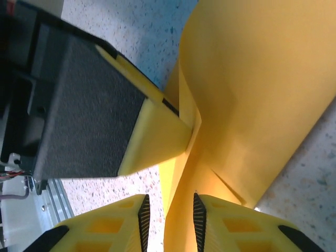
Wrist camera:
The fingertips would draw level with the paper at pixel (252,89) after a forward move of 0.04 meters.
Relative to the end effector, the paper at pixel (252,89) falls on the right.
